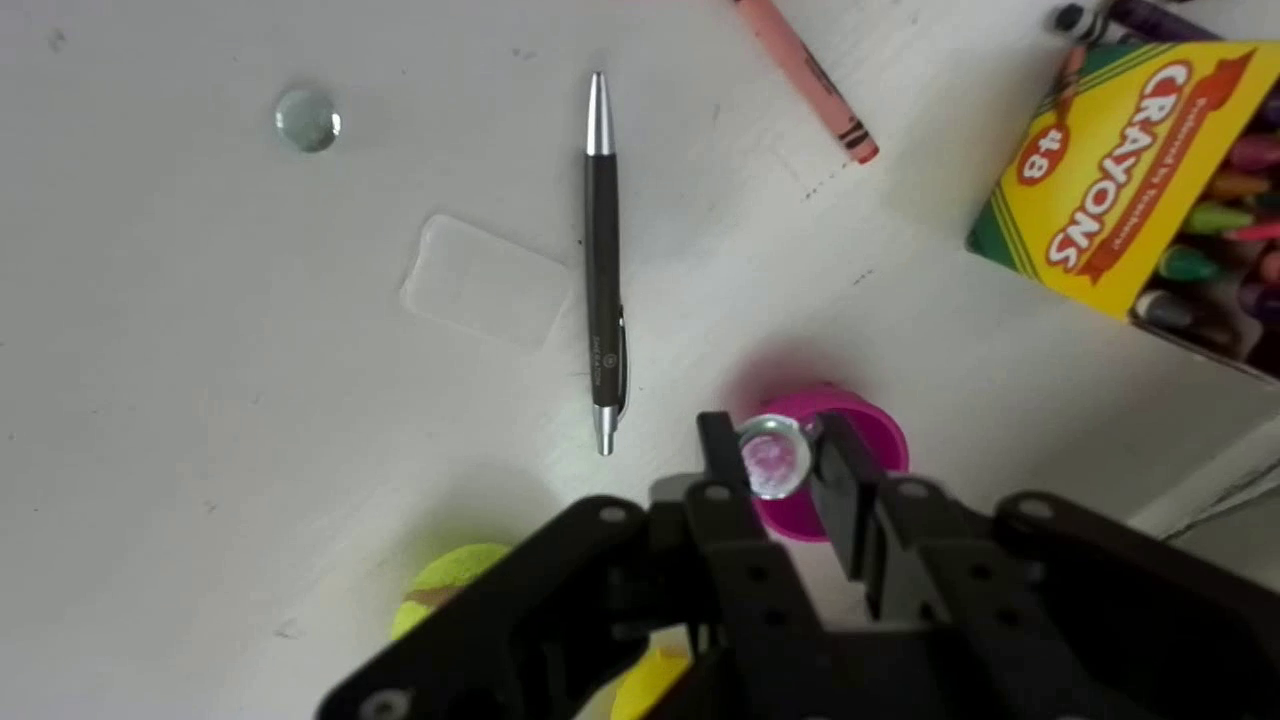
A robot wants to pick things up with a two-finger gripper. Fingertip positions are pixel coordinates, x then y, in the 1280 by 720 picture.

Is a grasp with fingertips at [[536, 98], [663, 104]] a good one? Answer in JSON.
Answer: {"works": false, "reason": "slips"}

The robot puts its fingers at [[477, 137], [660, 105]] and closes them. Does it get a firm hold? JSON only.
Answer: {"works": false, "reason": "slips"}

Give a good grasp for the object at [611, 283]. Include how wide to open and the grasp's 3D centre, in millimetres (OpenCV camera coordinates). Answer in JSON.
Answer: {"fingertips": [[537, 294], [669, 289]], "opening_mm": 47, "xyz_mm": [-14, -26, 260]}

